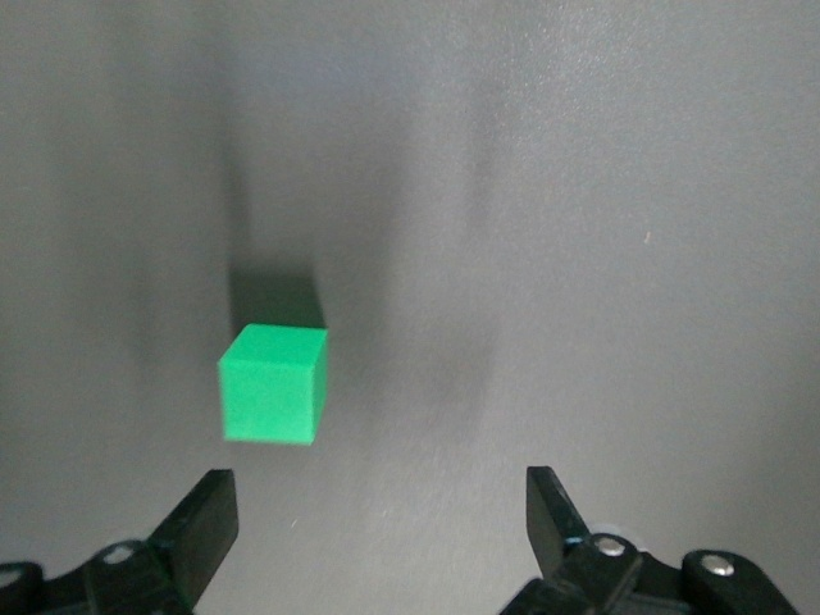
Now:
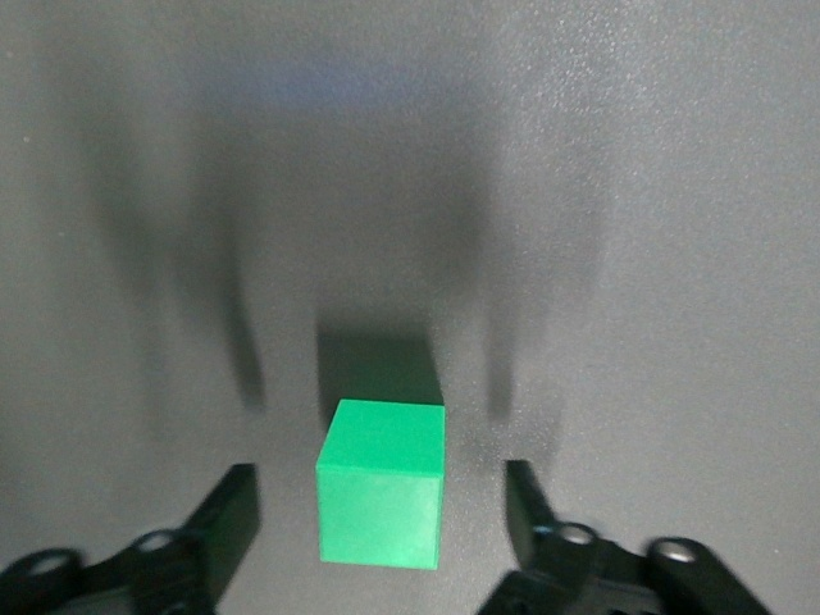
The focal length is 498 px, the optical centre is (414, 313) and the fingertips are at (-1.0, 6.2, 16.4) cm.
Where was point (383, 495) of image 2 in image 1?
[270, 383]
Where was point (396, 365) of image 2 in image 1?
[291, 299]
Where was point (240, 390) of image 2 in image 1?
[167, 315]
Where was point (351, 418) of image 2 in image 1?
[252, 335]
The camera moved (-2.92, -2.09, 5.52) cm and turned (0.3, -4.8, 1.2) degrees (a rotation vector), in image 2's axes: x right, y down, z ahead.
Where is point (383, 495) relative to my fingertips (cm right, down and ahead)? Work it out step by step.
Same point in image 1: (270, 383)
Lens distortion: small
Corrected for the turn = (270, 383) rotated by (-0.3, 4.8, -1.2) degrees = (316, 387)
Shift in y = 387 - 495 = -108 px
Pixels from centre = 387 - 313 = 74 px
Depth = (focal length * move down - pixels from centre * move ahead) / shift = (498 * (-2.09) - 74 * 5.52) / (-108) = (-1040.82 - 408.48) / (-108) = -1449.3 / (-108) = 13.4 cm
Right of the camera = (x - centre x) * depth / focal length = (383 - 414) * 13.4 / 498 = -0.8 cm
Down from the camera = (y - centre y) * depth / focal length = (495 - 313) * 13.4 / 498 = 4.9 cm
From the fingertips = (right, down, depth) - fingertips = (-0.8, 4.9, 13.4) - (-1.0, 6.2, 16.4) = (0.2, -1.3, -3.0) cm
Is that point where the fingertips would close? maybe
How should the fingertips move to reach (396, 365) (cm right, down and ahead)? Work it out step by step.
Same point in image 1: (291, 299)
Lens distortion: small
Corrected for the turn = (291, 299) rotated by (-0.3, 4.8, -1.2) degrees = (334, 304)
Shift in x = 334 - 396 = -62 px
Pixels from centre = 334 - 414 = -80 px
Depth = (focal length * move right - pixels from centre * move ahead) / shift = (498 * (-2.92) - (-80) * 5.52) / (-62) = (-1454.16 - (-441.6)) / (-62) = -1012.56 / (-62) = 16.3 cm
Right of the camera = (x - centre x) * depth / focal length = (396 - 414) * 16.3 / 498 = -0.6 cm
Down from the camera = (y - centre y) * depth / focal length = (365 - 313) * 16.3 / 498 = 1.7 cm
From the fingertips = (right, down, depth) - fingertips = (-0.6, 1.7, 16.3) - (-1.0, 6.2, 16.4) = (0.4, -4.5, -0.1) cm
Is that point where the fingertips would close? no
